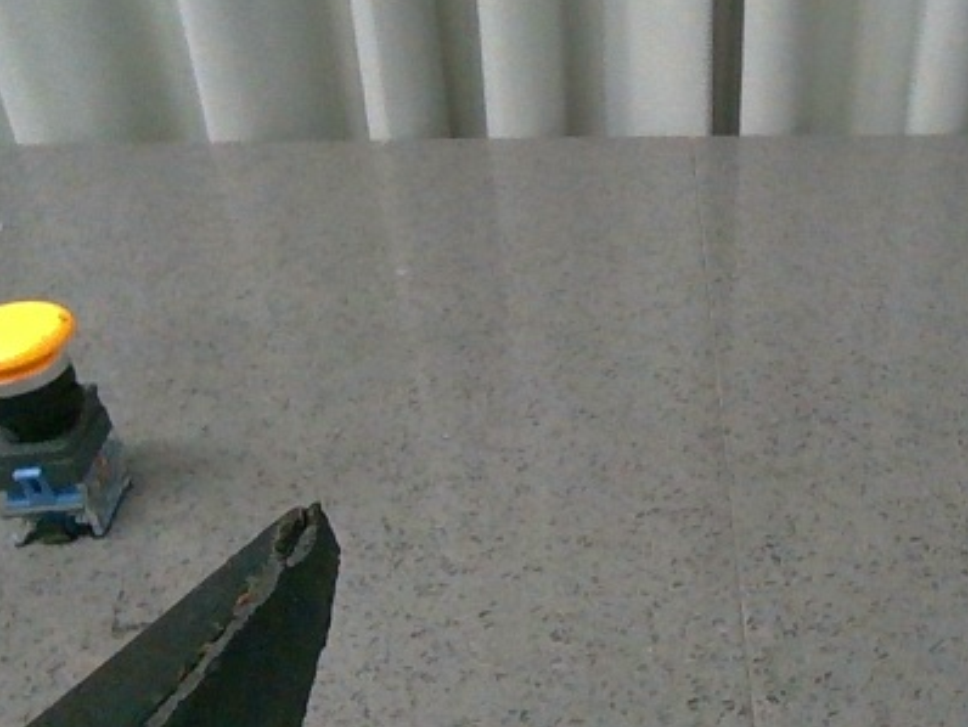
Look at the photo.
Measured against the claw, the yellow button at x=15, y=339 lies left.
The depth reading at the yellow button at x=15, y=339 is thirty centimetres.
